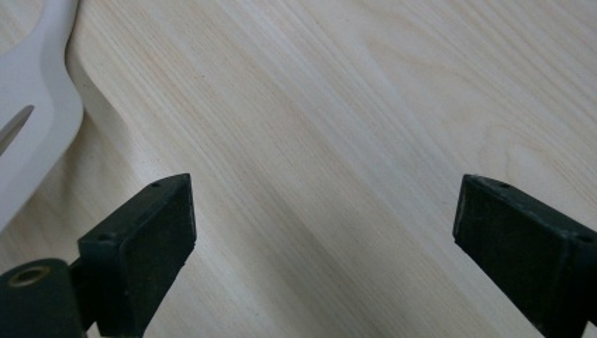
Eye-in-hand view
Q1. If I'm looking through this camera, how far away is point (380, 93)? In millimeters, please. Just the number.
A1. 156

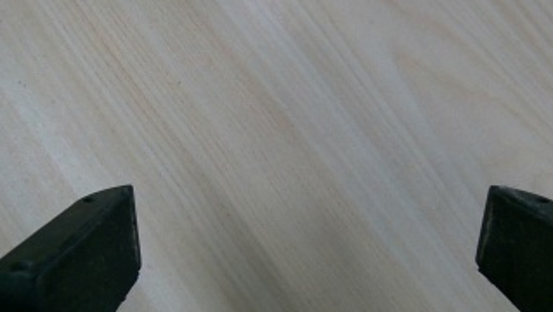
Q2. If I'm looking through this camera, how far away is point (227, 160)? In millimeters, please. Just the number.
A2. 143

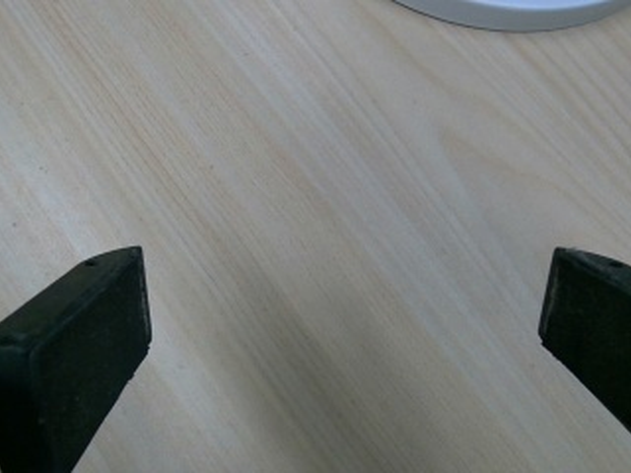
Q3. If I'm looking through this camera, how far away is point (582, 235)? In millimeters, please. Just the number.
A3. 163

